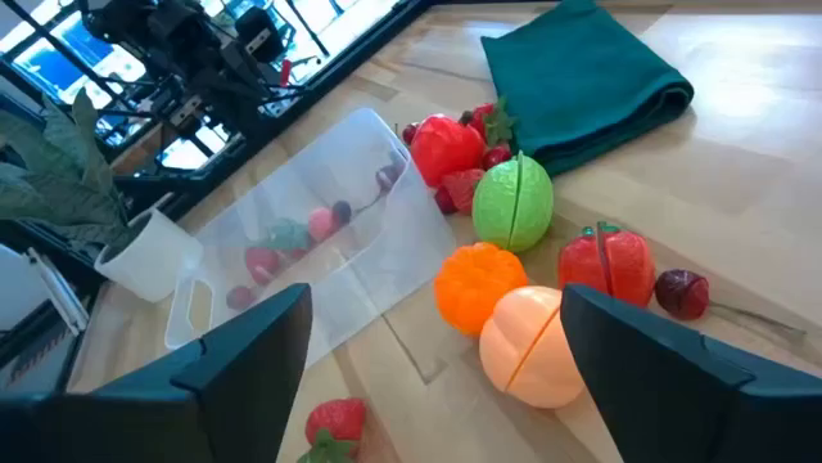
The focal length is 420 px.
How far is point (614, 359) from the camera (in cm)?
8.5
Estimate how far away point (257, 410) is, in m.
0.074
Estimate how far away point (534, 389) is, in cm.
17.4
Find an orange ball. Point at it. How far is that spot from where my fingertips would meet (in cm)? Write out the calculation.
Where the fingertips would meet: pixel (450, 302), depth ≈ 10.9 cm
Orange ball: pixel (478, 286), depth ≈ 22.3 cm
Ahead = object depth - fingertip depth = 22.3 - 10.9 = 11.4 cm
Right of the fingertips ≈ 2.6 cm
Down from the fingertips ≈ 1.1 cm
Straight-line distance = √(ahead² + right² + down²) = √(11.4² + 2.6² + 1.1²) = 11.7 cm
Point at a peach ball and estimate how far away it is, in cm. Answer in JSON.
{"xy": [533, 346], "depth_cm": 17.1}
